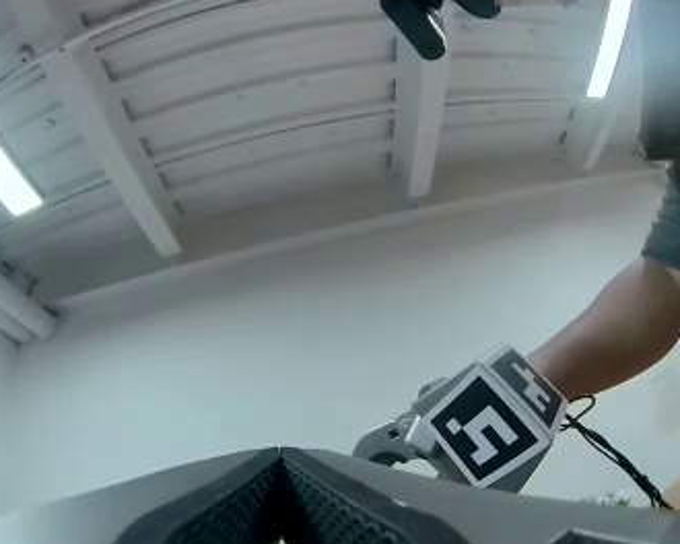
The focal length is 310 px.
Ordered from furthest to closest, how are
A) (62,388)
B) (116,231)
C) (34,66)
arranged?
1. (116,231)
2. (62,388)
3. (34,66)

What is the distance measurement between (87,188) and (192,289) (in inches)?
39.97

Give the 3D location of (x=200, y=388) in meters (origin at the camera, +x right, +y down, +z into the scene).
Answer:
(-0.739, 0.634, 1.500)

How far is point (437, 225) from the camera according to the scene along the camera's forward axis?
84.94 inches

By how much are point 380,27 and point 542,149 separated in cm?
186.4

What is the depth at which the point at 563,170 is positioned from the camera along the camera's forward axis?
237.2 cm

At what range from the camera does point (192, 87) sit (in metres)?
1.45

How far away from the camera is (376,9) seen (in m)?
1.41

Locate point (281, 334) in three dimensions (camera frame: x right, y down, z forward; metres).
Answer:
(-0.324, 0.353, 1.693)

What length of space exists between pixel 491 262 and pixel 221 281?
1750mm

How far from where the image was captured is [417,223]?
217.3cm

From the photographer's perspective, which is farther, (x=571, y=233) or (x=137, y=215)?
(x=571, y=233)

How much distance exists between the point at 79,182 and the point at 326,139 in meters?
1.67

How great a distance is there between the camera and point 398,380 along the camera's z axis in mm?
1520

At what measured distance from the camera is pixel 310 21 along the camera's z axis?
1.38 m

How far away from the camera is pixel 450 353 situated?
159.9 centimetres

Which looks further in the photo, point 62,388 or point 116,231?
point 116,231

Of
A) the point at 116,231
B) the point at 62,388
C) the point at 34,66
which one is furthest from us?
the point at 116,231

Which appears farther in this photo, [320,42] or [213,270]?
[213,270]

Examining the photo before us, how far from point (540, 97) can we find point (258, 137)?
212.9 cm

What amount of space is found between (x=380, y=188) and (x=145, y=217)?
1.59m

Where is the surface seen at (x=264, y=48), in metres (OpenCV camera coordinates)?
(-0.357, -1.190, 1.420)

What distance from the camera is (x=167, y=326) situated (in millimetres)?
1739
